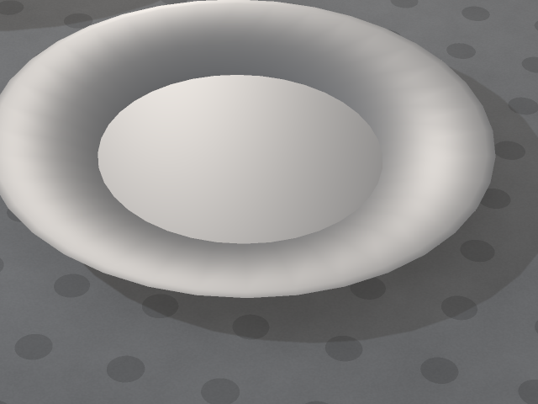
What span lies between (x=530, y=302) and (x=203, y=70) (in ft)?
0.56

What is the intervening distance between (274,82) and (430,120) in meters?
0.07

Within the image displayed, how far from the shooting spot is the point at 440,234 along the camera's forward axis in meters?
0.53

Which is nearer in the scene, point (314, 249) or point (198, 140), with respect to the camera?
point (314, 249)

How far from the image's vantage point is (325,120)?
0.59m

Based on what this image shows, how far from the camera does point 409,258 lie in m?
0.51

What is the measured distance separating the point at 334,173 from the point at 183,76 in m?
0.08

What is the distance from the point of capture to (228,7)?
0.64 metres

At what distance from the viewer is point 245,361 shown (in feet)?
1.62

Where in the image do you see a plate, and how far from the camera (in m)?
(242, 148), 0.578 m

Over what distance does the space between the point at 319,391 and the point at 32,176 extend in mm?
134

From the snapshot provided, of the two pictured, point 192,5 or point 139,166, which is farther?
point 192,5

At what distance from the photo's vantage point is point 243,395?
0.48 metres

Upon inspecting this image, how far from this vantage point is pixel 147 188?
557 millimetres

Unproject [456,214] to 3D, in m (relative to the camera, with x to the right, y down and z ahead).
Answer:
(0.064, 0.004, 0.534)

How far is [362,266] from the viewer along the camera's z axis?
0.51m

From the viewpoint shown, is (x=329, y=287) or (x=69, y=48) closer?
(x=329, y=287)

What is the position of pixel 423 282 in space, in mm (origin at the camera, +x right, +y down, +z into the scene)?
(52, 27, 528)
